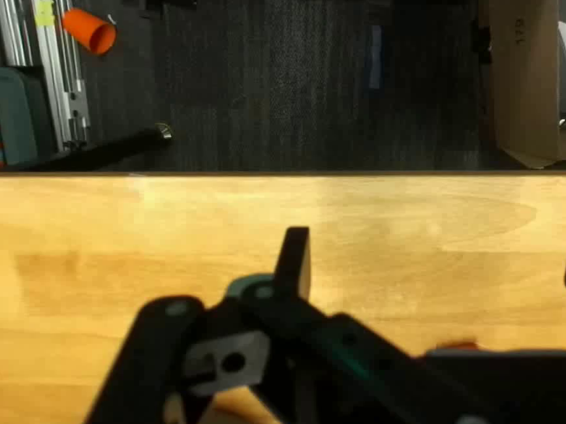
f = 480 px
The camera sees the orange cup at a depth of 103.1 centimeters.
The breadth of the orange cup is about 7.0 centimeters.
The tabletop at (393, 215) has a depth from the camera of 42.8 centimeters.
